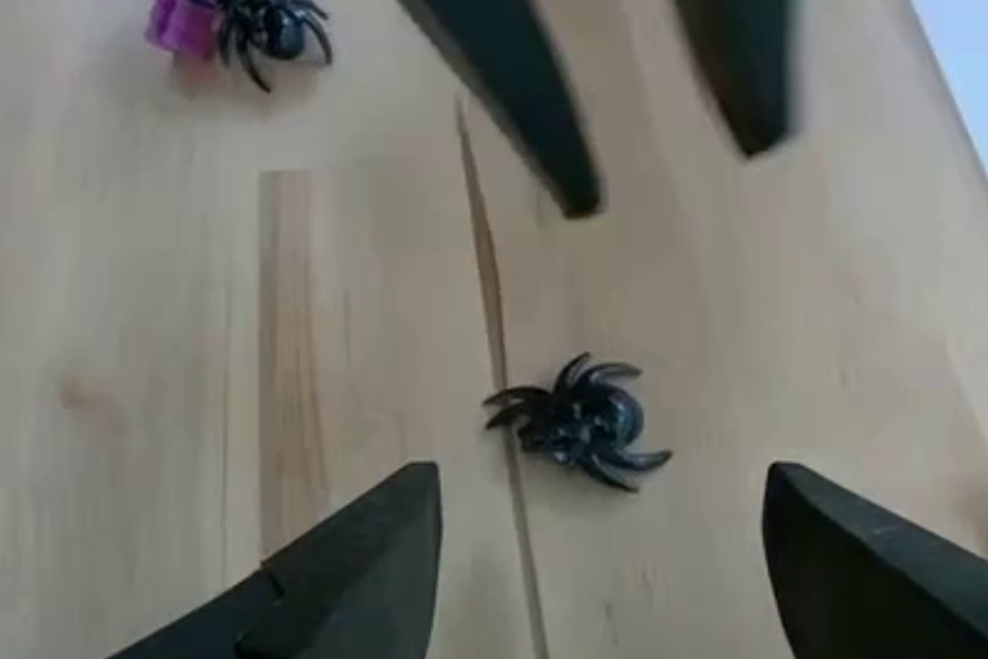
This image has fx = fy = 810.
0.8 inches forward along the gripper axis — would that still leave it short of the small black plastic spider at (580, 417)? True or false? True.
